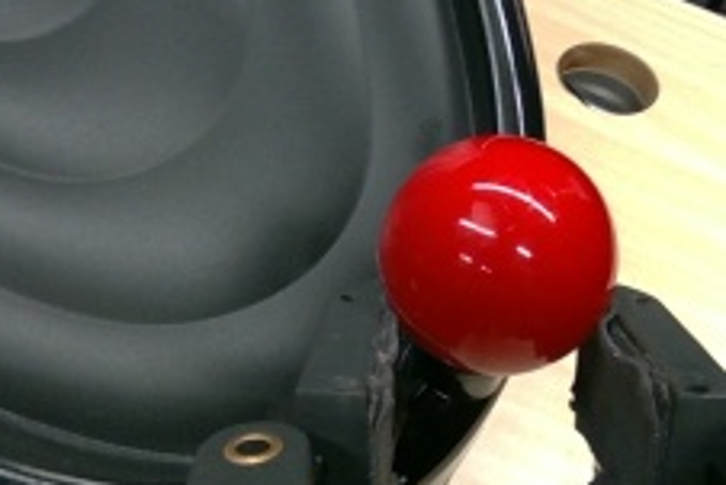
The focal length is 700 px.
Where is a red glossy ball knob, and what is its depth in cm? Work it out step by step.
Location: (499, 232)
Endpoints: (497, 136), (497, 374)
Size in the image = 374 - 136 = 238 px
Physical size ≈ 3.1 cm
Distance = focal length * physical size / size in the image = 700 * 3.1 / 238 = 9.1 cm
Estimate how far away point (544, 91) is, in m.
0.32
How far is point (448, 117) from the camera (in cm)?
15.0
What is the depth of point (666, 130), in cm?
31.8
